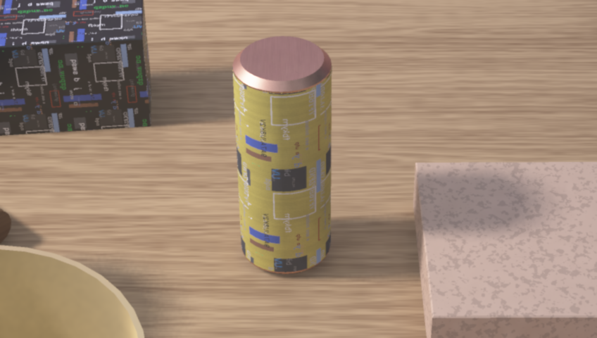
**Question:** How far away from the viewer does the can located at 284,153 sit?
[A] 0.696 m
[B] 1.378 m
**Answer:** A

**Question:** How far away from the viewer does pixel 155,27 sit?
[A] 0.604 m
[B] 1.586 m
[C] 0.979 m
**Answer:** C

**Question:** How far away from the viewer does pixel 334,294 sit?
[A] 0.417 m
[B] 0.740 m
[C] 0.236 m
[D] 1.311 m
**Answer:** B

